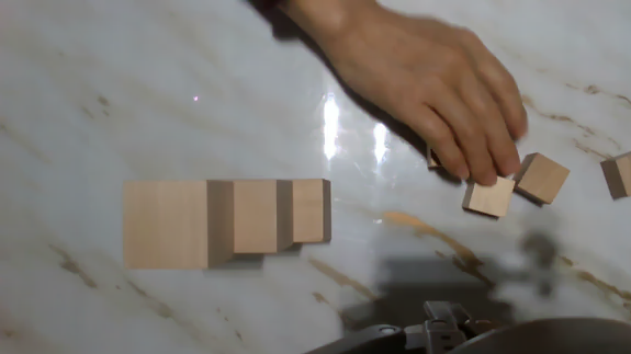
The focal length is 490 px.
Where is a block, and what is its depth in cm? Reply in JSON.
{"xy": [177, 212], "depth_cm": 27.2}
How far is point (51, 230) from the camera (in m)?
0.421
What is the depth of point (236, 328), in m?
0.416
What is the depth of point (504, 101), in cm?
34.7
